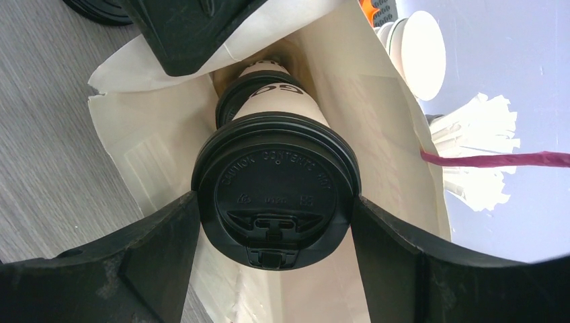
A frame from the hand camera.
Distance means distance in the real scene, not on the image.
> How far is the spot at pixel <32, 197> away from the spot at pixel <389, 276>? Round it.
31 centimetres or so.
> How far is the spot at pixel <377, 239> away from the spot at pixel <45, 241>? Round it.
31 centimetres or so.
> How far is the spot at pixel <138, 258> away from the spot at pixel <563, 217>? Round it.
75 centimetres or so.
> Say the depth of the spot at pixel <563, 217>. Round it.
Roughly 55 centimetres from the viewpoint.
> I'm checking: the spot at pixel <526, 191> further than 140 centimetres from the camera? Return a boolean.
False
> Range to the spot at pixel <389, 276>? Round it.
That's 10 centimetres.
